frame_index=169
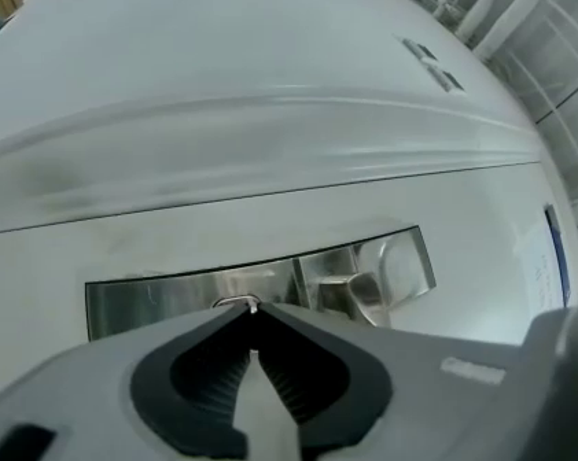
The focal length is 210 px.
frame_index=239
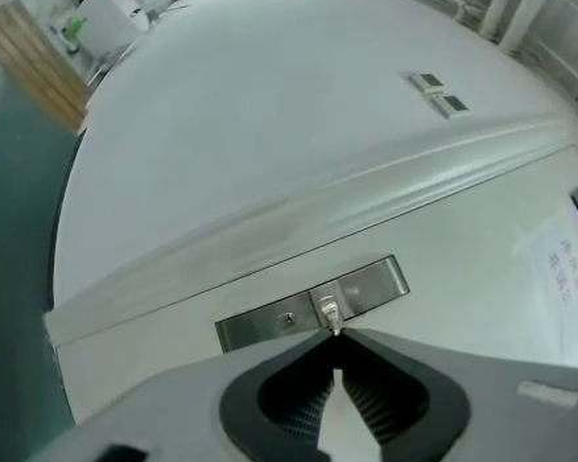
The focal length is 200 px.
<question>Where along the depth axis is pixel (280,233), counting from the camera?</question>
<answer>About 33.0 centimeters</answer>
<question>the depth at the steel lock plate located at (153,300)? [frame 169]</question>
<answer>About 12.1 centimeters</answer>
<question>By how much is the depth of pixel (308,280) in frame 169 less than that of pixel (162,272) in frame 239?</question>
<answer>19.1 centimeters</answer>
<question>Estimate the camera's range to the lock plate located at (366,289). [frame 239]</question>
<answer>About 28.1 centimeters</answer>
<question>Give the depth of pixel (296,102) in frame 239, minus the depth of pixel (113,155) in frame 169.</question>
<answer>32.2 centimeters</answer>
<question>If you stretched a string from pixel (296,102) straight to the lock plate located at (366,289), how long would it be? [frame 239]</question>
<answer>About 46.0 centimeters</answer>
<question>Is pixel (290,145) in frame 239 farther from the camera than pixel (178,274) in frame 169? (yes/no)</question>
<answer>Yes</answer>
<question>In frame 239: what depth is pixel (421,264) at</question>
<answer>About 28.2 centimeters</answer>
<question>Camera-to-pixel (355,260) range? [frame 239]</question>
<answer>About 30.1 centimeters</answer>
